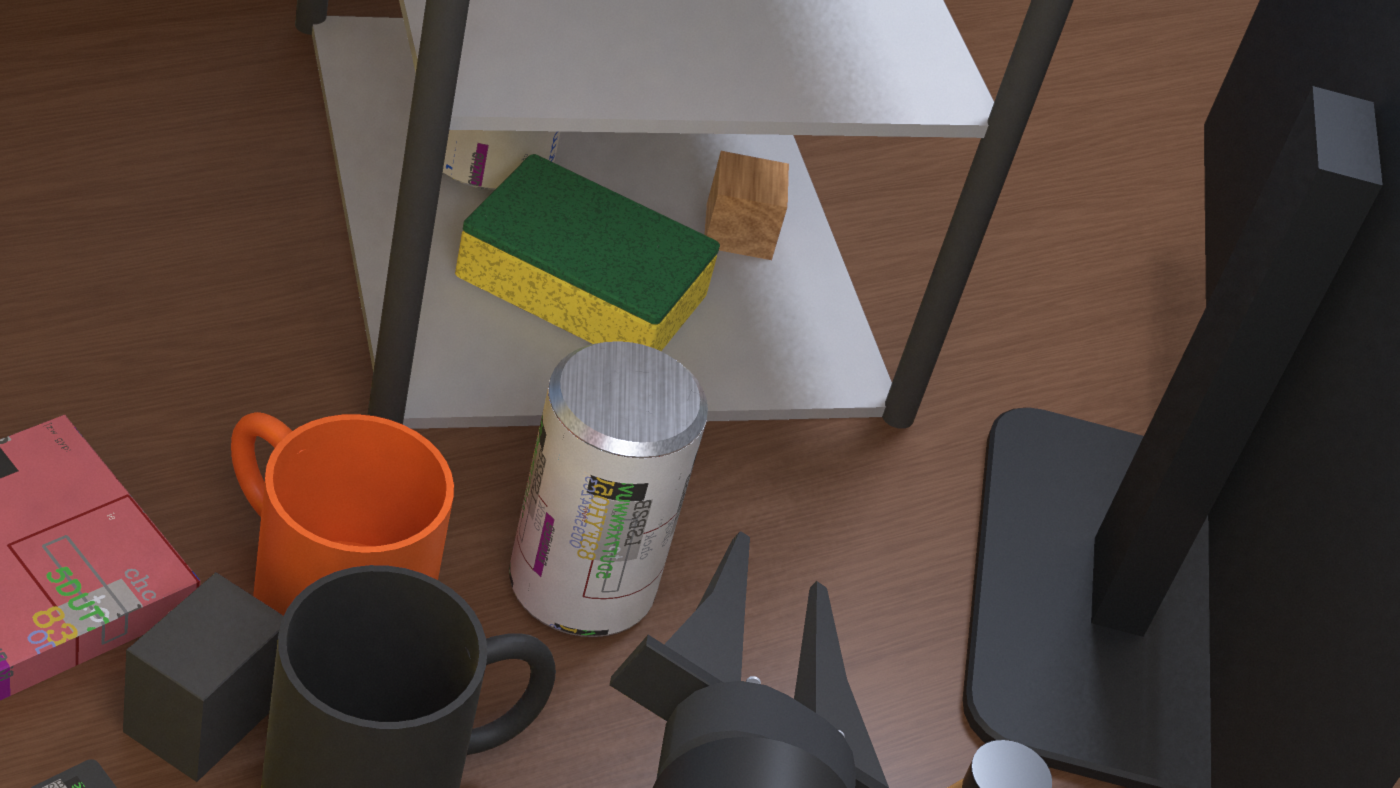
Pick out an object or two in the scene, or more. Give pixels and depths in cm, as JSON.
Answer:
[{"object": "mug", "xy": [341, 499], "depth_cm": 96.6}, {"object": "block", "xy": [202, 676], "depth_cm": 85.9}]

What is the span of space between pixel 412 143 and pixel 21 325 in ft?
0.798

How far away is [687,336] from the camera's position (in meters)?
1.121

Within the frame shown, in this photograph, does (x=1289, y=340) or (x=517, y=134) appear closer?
(x=1289, y=340)

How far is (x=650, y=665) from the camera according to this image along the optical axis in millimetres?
728

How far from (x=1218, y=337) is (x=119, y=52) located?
60.9 cm

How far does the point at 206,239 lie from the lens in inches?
43.74

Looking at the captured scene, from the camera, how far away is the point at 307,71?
4.008 ft

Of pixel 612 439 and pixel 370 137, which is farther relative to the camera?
pixel 370 137

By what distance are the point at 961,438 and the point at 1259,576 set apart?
0.847 ft

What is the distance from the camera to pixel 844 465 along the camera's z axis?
108.8cm

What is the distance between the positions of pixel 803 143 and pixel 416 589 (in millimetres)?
489

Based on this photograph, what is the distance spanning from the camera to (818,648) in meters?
0.800

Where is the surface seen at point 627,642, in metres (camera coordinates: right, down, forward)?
(-0.032, 0.108, 0.982)

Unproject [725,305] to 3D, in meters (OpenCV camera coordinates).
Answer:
(0.013, -0.045, 1.143)

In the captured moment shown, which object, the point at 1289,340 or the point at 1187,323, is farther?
the point at 1187,323

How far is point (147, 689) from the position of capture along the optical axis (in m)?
0.868

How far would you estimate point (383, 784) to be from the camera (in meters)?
0.826
